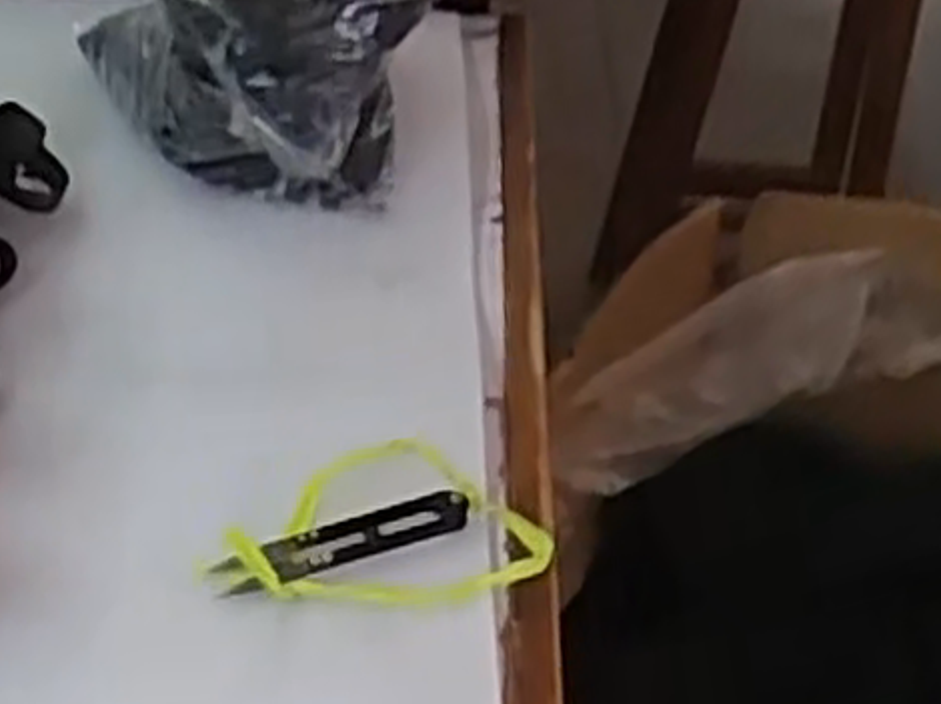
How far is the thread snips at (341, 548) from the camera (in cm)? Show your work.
Edges: (212, 572), (466, 498)
True size ≈ 10.2 cm
Size in the image = √((466 − 212)² + (572 − 498)²) = 265 px
Focal length ≈ 1540 px
Distance = focal length × true size ÷ size in the image = 1540 × 10.2 ÷ 265 = 59.3 cm
